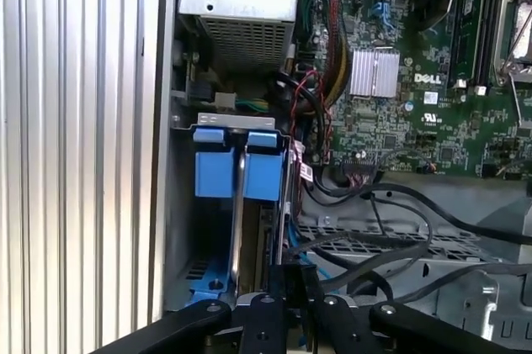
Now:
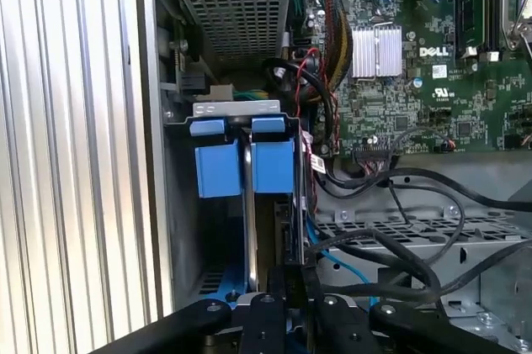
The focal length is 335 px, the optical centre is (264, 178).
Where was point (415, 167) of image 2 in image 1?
[397, 184]
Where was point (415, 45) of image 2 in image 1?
[411, 71]
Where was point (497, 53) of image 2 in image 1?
[484, 88]
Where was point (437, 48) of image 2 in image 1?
[431, 76]
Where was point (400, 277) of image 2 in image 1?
[365, 284]
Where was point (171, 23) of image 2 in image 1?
[186, 36]
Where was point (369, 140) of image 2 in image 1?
[358, 155]
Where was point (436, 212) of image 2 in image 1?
[412, 227]
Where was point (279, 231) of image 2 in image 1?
[262, 233]
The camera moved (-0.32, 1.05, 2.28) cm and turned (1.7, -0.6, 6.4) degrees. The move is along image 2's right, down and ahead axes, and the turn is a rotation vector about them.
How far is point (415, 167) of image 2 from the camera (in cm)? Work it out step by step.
Match in image 1: (397, 184)
Lens distortion: small
With the camera's turn undone = (397, 184) rotated by (-1.7, 0.6, -6.4) degrees = (402, 179)
Disparity in x = 402 - 415 = -13 px
Pixels from centre = 402 - 264 = 138 px
Depth = (focal length × move right - pixels from centre × move ahead) / disparity = (335 × (-0.32) - 138 × 2.28) / (-13) = (-107.2 - 314.64) / (-13) = -421.84 / (-13) = 32.4 cm
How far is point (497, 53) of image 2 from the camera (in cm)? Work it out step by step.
Match in image 1: (484, 88)
Lens distortion: small
With the camera's turn undone = (484, 88) rotated by (-1.7, 0.6, -6.4) degrees = (476, 74)
Disparity in x = 476 - 497 = -21 px
Pixels from centre = 476 - 264 = 212 px
Depth = (focal length × move right - pixels from centre × move ahead) / disparity = (335 × (-0.32) - 212 × 2.28) / (-21) = (-107.2 - 483.36) / (-21) = -590.56 / (-21) = 28.1 cm
